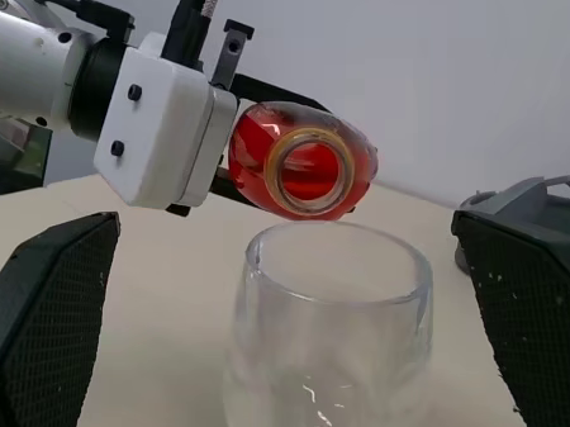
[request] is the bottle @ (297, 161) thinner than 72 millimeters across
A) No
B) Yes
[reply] B)
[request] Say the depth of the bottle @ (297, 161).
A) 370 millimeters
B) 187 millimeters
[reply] B)
